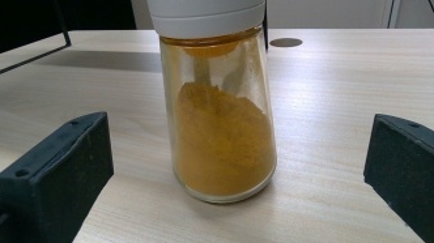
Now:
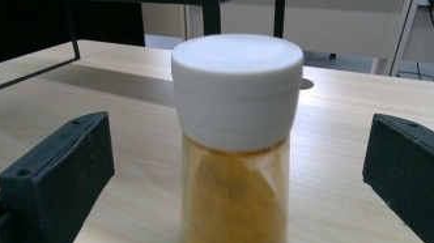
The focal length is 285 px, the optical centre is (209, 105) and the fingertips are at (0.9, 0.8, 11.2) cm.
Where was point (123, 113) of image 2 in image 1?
[116, 82]
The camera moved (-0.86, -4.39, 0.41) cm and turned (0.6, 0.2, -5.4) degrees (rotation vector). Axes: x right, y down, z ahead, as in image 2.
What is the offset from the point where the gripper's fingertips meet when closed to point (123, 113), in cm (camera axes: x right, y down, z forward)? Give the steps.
Same point in image 1: (116, 82)
Lens distortion: small
Corrected for the turn = (116, 82) rotated by (-0.6, -0.2, 5.4) degrees = (117, 76)
Disparity in y = 76 - 113 = -37 px
Pixels from centre = 76 - 105 = -29 px
Depth = (focal length * move down - pixels from centre * move ahead) / disparity = (285 * (-4.39) - (-29) * 0.41) / (-37) = (-1251.15 - (-11.89)) / (-37) = -1239.26 / (-37) = 33.5 cm
Right of the camera = (x - centre x) * depth / focal length = (123 - 209) * 33.5 / 285 = -10.1 cm
Down from the camera = (y - centre y) * depth / focal length = (113 - 105) * 33.5 / 285 = 0.9 cm
Offset = (right, down, depth) - fingertips = (-10.1, 0.9, 33.5) - (0.9, 0.8, 11.2) = (-11.0, 0.1, 22.3) cm
Between the fingers? no
